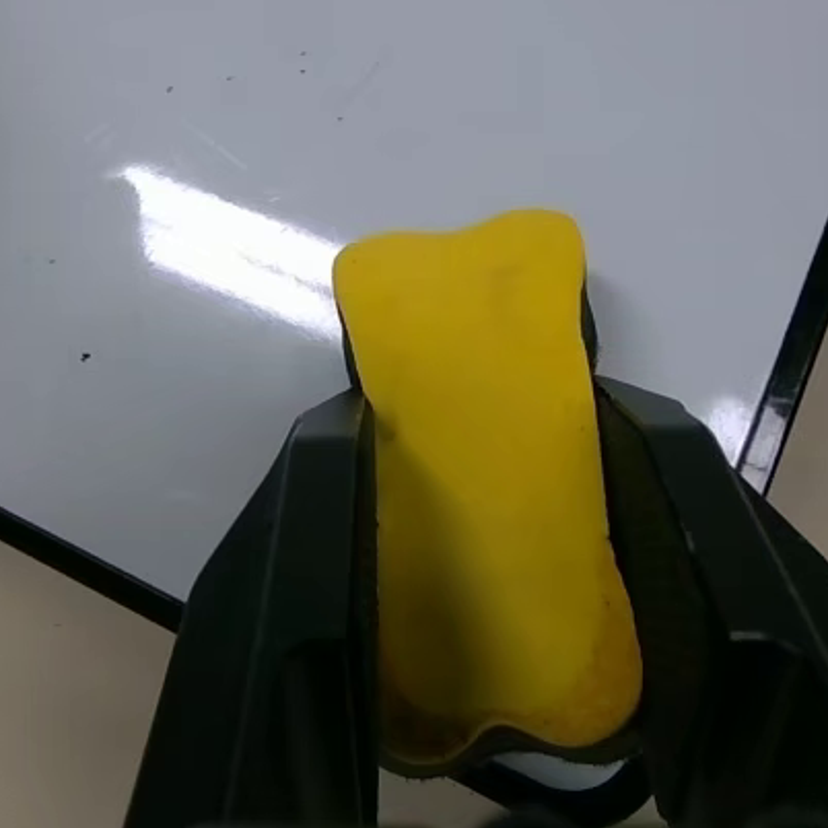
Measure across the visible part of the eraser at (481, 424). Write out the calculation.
Physical span ≈ 6.2 cm
Endpoints: (460, 229), (516, 743)
Apparent span = sqrt((516 - 460)^2 + (743 - 229)^2) = 517 px
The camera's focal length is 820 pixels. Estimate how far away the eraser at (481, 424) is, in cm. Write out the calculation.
Distance = focal length * physical span / apparent span = 820 * 6.2 / 517 = 9.8 cm
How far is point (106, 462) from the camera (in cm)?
13.0
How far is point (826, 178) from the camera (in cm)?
12.9
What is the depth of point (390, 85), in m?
0.142
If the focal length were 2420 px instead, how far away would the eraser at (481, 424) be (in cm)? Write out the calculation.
Distance = focal length * physical span / apparent span = 2420 * 6.2 / 517 = 29.0 cm
